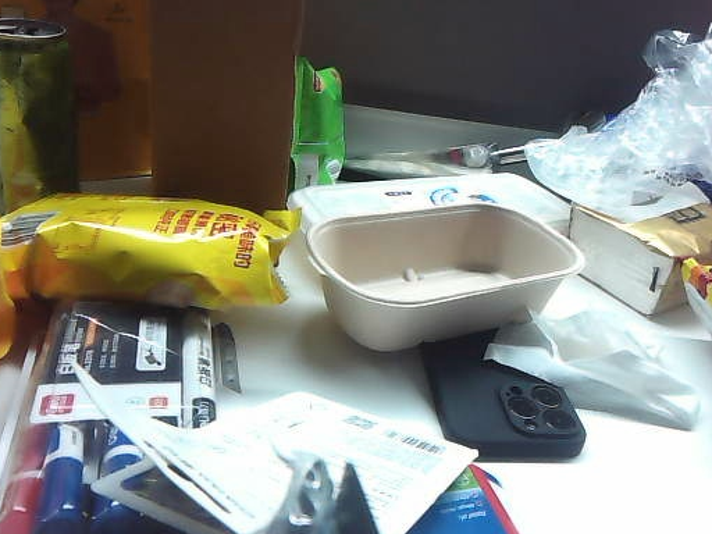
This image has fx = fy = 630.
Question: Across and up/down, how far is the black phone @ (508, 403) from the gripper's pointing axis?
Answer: 7.3 centimetres to the right; 17.8 centimetres down

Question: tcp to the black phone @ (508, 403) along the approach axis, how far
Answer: roughly 20.3 centimetres

